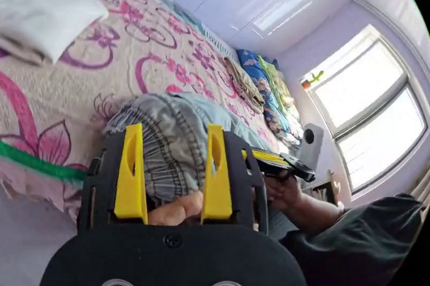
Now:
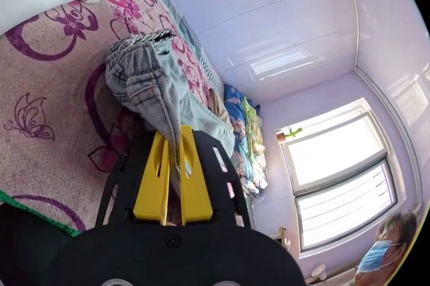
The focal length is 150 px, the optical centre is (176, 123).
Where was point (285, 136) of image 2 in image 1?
[310, 82]
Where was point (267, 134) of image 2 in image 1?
[292, 84]
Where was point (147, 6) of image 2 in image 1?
[143, 5]
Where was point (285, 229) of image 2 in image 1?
[333, 174]
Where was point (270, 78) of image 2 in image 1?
[277, 30]
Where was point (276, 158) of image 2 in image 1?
[307, 105]
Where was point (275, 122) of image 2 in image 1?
[296, 72]
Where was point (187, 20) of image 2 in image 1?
[179, 3]
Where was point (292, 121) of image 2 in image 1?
[311, 66]
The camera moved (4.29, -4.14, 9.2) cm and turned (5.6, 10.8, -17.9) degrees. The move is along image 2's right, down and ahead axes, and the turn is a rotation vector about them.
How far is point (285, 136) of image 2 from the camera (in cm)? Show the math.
Match in image 1: (310, 82)
Lens distortion: too large to triangulate
Estimated depth: about 188.9 cm
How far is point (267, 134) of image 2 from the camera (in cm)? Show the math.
Match in image 1: (292, 84)
Lens distortion: too large to triangulate
Estimated depth: about 200.8 cm
